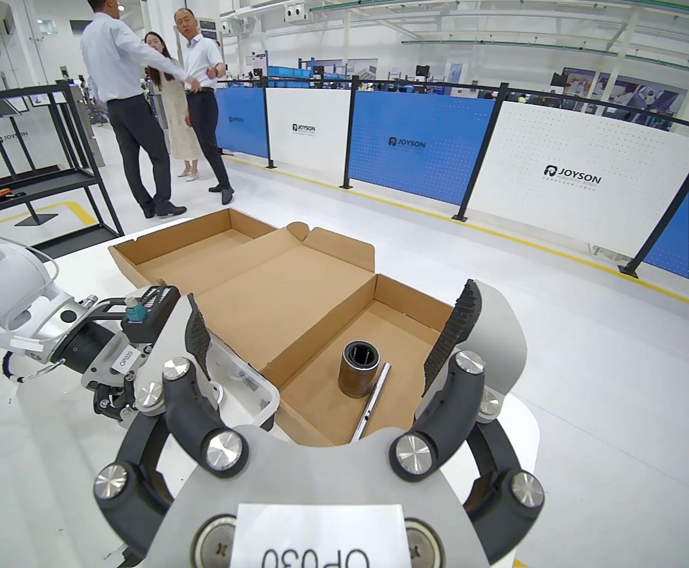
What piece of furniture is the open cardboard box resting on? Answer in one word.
Table

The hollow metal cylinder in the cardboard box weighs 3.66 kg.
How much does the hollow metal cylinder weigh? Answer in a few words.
3.66 kg

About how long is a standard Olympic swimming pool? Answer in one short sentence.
An Olympic swimming pool is 50 metres long.

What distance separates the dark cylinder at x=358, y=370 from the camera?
0.34 m

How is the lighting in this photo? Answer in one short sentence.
The scene is brightly and fairly evenly lit.

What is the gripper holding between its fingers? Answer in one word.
Nothing

